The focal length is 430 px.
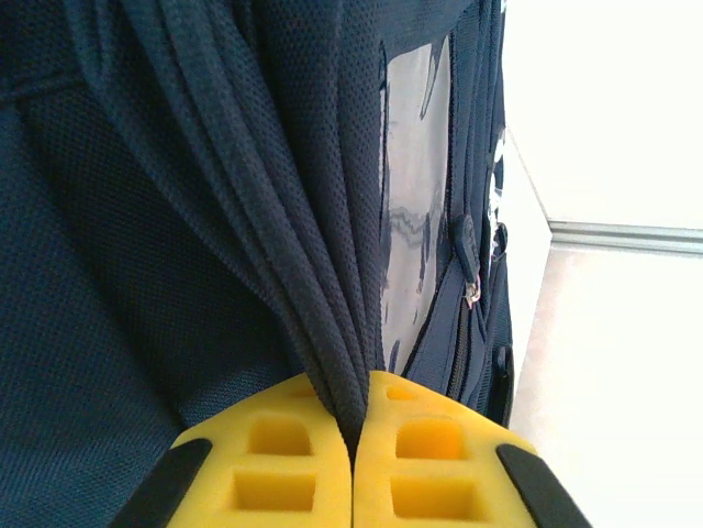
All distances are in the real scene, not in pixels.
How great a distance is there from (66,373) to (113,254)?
0.023 meters

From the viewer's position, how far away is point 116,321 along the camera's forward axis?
0.083m

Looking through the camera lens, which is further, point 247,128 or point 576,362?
point 576,362

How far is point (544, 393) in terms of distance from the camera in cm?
67.0

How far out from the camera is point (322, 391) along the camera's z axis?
69 millimetres

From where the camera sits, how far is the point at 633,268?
0.651 m

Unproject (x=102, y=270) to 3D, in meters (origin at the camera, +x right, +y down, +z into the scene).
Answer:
(-0.046, 0.001, 0.080)

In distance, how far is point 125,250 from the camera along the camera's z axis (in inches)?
3.18

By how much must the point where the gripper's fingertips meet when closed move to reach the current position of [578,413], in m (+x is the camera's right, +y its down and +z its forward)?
(0.342, 0.187, 0.543)

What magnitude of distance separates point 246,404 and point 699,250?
0.734 meters

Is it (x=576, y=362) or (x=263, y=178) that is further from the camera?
(x=576, y=362)

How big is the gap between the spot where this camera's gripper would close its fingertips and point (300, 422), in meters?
0.027

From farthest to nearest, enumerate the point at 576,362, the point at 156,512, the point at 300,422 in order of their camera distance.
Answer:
the point at 576,362 > the point at 300,422 > the point at 156,512

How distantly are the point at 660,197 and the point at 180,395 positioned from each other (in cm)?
67.1

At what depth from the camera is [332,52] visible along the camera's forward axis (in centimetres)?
6.3

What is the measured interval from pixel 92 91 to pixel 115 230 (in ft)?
0.080

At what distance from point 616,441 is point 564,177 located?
37.9cm

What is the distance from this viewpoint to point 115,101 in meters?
0.064

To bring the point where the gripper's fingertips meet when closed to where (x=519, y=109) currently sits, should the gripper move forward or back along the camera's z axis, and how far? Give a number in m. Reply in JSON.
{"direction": "forward", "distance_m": 0.426}

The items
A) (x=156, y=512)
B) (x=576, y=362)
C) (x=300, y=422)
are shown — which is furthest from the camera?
(x=576, y=362)

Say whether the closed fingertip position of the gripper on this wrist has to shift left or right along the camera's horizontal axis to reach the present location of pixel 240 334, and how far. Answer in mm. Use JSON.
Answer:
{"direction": "left", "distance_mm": 27}

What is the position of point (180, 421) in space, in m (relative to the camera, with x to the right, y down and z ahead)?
(-0.038, 0.035, 0.096)

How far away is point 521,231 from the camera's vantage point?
596mm

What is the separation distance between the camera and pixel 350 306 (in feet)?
0.244

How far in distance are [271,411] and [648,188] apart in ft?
2.145

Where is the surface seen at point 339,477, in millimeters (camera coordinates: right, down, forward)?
(-1, 28, 56)

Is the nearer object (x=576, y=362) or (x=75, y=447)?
(x=75, y=447)
